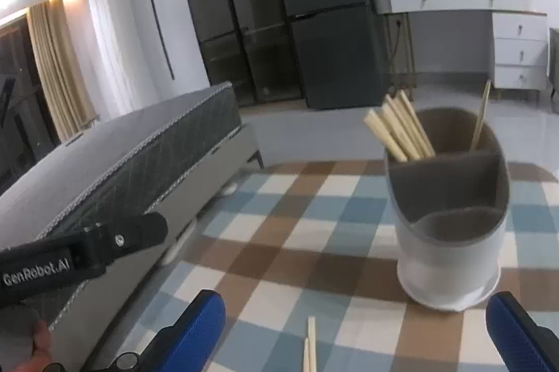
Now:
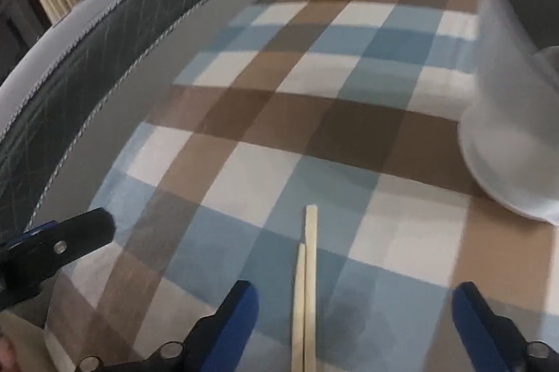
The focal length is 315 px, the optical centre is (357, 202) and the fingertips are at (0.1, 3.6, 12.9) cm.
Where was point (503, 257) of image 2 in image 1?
[429, 334]
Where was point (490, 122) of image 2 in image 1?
[406, 260]
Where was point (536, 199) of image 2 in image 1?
[447, 298]
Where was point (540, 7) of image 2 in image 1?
[425, 189]
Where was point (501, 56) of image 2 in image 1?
[399, 226]
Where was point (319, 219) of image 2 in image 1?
[316, 324]
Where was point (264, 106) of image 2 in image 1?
[275, 257]
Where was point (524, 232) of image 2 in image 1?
[442, 318]
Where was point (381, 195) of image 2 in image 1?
[352, 308]
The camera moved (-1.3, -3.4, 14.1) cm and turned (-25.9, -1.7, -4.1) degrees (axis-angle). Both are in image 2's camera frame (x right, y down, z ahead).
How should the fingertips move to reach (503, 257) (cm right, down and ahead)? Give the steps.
Match in image 1: (429, 334)
Lens distortion: too large to triangulate
Depth ≈ 17.4 cm
Right of the camera ≈ 8.9 cm
Down from the camera ≈ 3.4 cm
Offset = (right, down, depth) - fingertips = (8.9, 3.4, 17.4) - (0.1, 3.6, 12.9) = (8.8, -0.2, 4.5) cm
Between the fingers? no
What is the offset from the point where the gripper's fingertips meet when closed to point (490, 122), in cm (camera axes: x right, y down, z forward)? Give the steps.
Match in image 1: (406, 260)
Lens distortion: too large to triangulate
Depth ≈ 15.0 cm
Right of the camera ≈ 6.9 cm
Down from the camera ≈ -4.2 cm
Offset = (right, down, depth) - fingertips = (6.9, -4.2, 15.0) - (0.1, 3.6, 12.9) = (6.8, -7.8, 2.1) cm
Between the fingers? no
